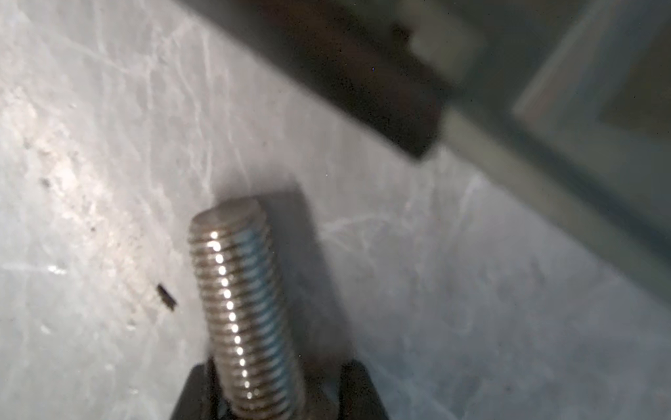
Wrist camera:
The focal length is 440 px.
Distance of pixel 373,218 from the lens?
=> 92 millimeters
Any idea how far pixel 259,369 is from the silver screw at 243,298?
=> 12 millimeters
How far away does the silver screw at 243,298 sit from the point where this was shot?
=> 81 millimeters
